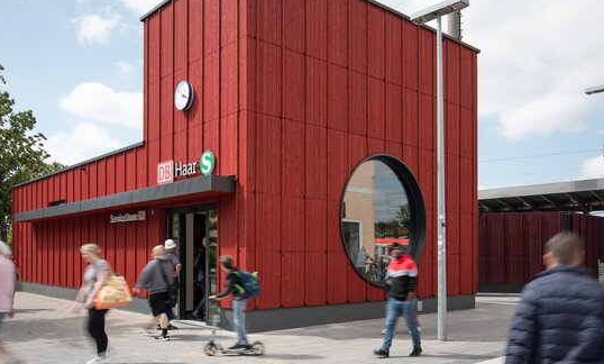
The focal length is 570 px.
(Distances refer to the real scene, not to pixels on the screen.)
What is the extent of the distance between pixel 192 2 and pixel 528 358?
11.6 meters

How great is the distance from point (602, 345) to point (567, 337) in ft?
0.60

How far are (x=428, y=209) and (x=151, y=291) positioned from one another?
312 inches

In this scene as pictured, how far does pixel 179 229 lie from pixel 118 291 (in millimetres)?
5668

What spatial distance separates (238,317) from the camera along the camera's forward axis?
8858mm

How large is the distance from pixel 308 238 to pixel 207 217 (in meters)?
2.30

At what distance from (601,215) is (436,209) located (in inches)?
931

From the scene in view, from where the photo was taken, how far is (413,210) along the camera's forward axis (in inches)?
596

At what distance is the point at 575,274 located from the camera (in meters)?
3.30

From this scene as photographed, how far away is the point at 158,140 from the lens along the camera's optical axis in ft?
46.1

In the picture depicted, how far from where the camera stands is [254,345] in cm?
881

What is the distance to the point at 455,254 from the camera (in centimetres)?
1591

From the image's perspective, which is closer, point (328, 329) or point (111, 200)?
point (328, 329)

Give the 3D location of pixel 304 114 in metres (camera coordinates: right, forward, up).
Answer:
(0.06, 12.30, 1.46)

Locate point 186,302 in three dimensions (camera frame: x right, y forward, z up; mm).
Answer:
(-2707, 13389, -2840)

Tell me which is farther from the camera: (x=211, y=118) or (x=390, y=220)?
(x=390, y=220)

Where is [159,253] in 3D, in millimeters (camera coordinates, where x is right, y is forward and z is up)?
(-2561, 10276, -1286)

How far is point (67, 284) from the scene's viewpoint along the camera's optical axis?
1948 cm

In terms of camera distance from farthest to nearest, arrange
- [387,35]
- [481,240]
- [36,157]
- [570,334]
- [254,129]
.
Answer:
[36,157], [481,240], [387,35], [254,129], [570,334]

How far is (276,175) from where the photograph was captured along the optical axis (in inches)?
457

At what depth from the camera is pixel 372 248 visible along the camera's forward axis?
13807mm

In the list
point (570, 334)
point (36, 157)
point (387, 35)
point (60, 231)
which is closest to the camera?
point (570, 334)
